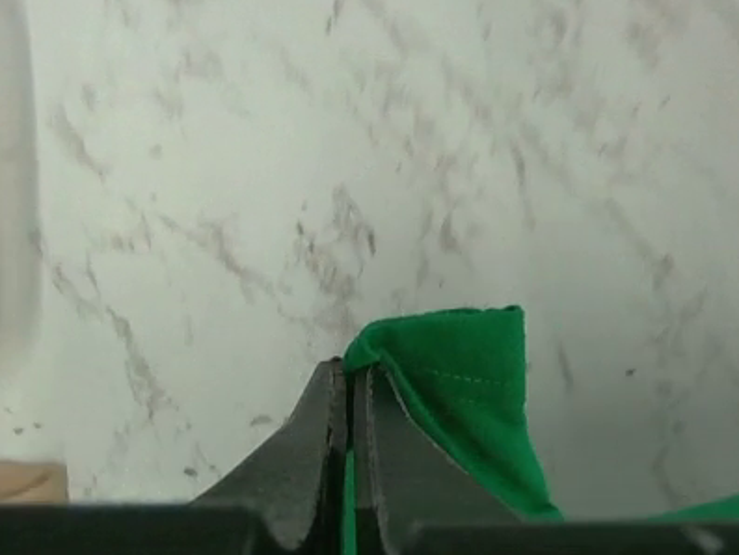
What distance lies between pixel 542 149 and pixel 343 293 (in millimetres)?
215

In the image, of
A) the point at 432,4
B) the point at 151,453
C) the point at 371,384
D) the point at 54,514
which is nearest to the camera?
the point at 54,514

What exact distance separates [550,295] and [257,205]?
0.807 feet

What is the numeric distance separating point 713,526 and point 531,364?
55.8 cm

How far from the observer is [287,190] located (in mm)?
586

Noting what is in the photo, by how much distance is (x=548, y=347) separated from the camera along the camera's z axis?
1.910 ft

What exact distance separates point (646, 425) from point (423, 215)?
24.4 cm

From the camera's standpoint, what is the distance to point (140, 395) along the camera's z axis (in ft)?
1.741

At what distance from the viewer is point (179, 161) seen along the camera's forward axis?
1.903 ft

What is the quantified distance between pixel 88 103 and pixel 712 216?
53.2cm

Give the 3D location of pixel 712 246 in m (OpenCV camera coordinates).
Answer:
(0.293, -0.026, 0.625)

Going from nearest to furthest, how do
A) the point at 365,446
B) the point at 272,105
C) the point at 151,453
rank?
the point at 365,446 < the point at 151,453 < the point at 272,105

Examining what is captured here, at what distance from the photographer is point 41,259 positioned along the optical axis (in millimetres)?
546

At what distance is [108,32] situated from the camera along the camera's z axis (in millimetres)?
599

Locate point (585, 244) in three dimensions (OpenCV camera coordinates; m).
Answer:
(0.179, -0.027, 0.609)

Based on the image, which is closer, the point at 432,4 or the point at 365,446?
the point at 365,446

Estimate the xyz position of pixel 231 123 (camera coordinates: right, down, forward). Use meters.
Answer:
(-0.112, -0.125, 0.594)

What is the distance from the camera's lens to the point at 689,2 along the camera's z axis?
686 millimetres

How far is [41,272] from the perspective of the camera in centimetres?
54.3

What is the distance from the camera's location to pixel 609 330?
0.593m

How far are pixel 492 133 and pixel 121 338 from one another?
0.344m

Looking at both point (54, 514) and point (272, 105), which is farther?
point (272, 105)

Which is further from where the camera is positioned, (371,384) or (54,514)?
(371,384)
